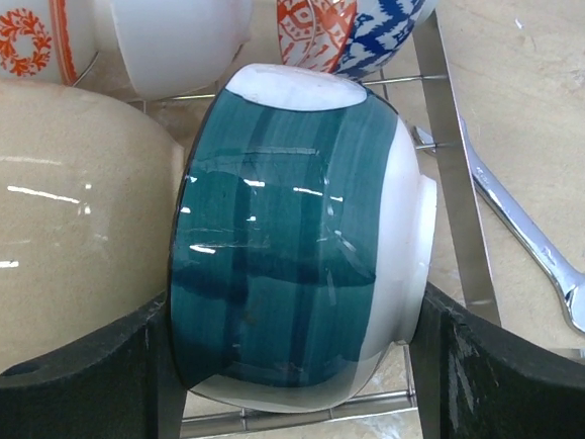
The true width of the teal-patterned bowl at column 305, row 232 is 6.3 cm.
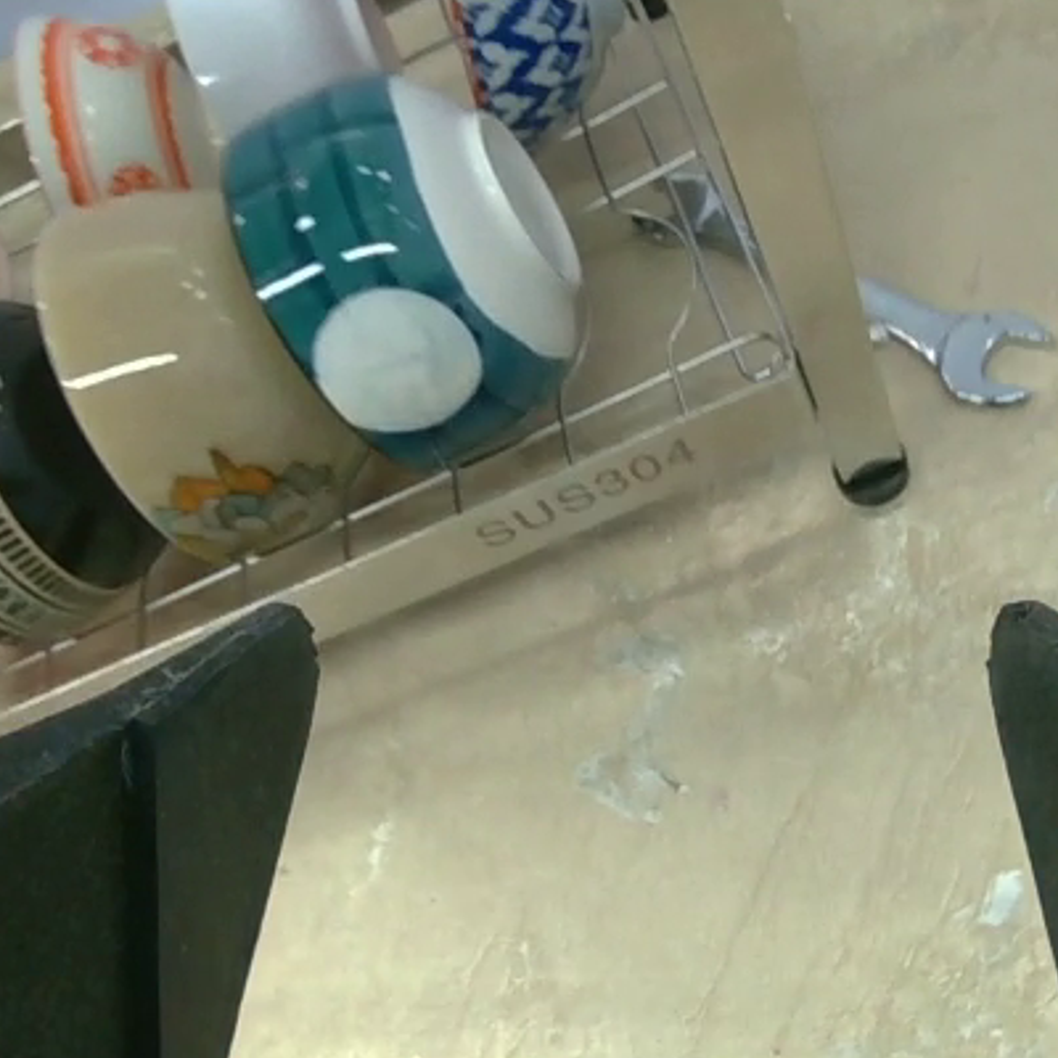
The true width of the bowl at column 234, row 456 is 5.5 cm.
